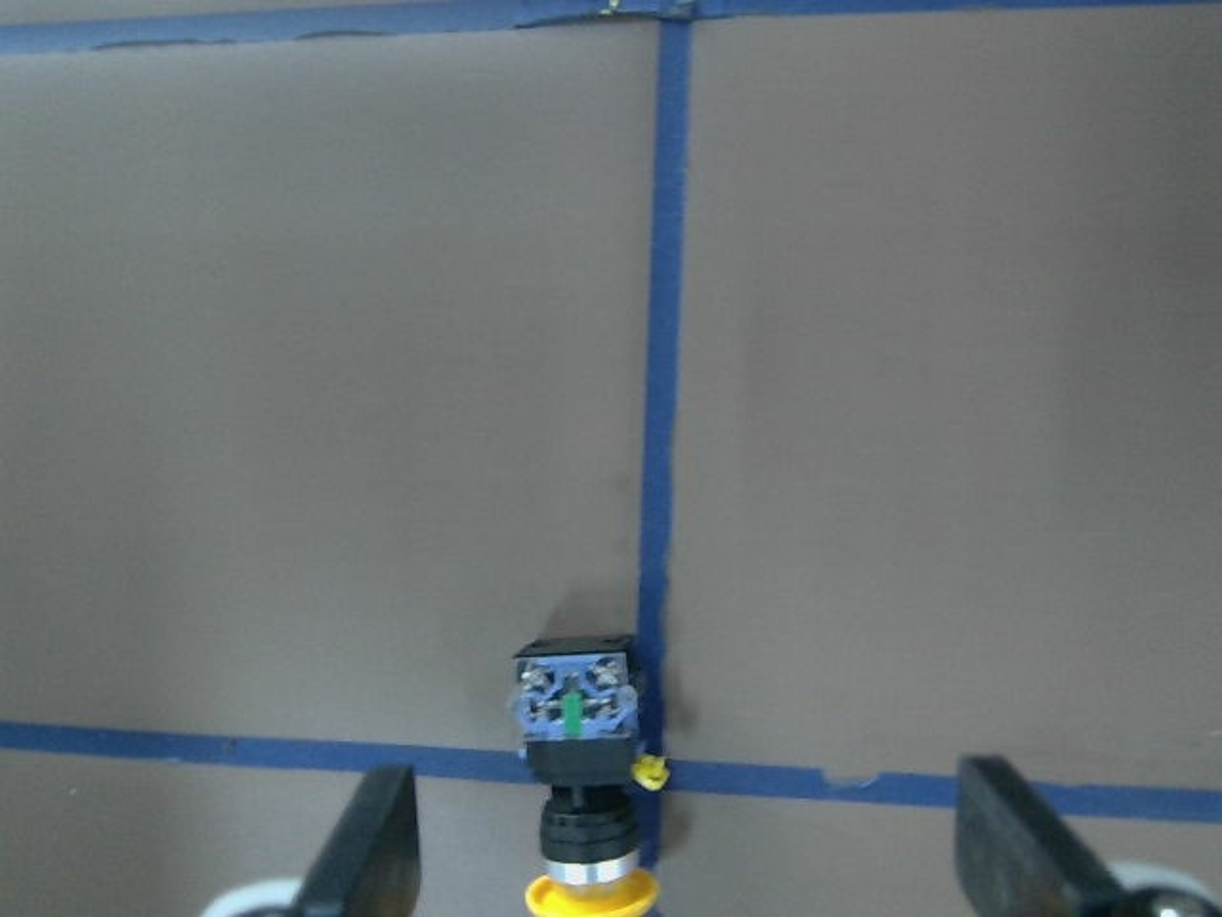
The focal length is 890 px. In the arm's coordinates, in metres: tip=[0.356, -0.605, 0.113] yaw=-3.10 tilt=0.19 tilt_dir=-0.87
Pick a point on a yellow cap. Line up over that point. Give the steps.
Yellow cap: pixel (634, 889)
Spot straight below the gripper: (700, 665)
Error right in the image: about -0.020 m
Error up in the image: about -0.061 m
Image right, in the arm's axes = (cos(yaw), sin(yaw)) = (cos(-3.10), sin(-3.10)) = (-0.999, -0.042)
Image up, in the arm's axes = (-sin(yaw), cos(yaw)) = (0.042, -0.999)
Move = error right * image right + error up * image up = -0.020 * (-0.999, -0.042) + (-0.061) * (0.042, -0.999) = (0.017, 0.062) m
Target = tip + move = (0.356, -0.605) + (0.017, 0.062) = (0.373, -0.543) m
Distance to move = sqrt(0.017^2 + 0.062^2) = 0.064 m
Lined up to begin with (within 0.02 m)? 0.064 >= 0.02, so no
